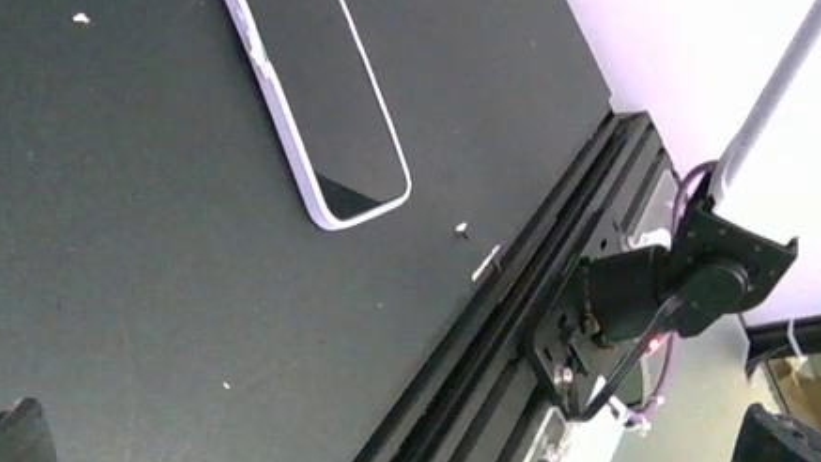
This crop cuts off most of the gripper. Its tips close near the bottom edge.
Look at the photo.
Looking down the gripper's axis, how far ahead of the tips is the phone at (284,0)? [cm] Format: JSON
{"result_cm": 31.3}
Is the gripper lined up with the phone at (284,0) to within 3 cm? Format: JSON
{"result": false}
